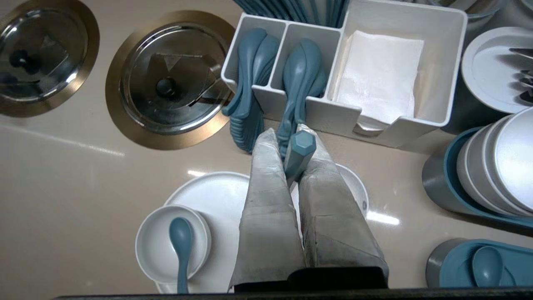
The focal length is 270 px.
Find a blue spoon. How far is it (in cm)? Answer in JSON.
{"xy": [180, 230], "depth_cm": 43.6}
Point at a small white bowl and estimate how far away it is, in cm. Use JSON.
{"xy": [156, 255], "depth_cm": 43.3}
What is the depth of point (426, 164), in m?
0.419
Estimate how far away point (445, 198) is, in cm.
36.7
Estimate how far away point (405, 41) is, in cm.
38.1
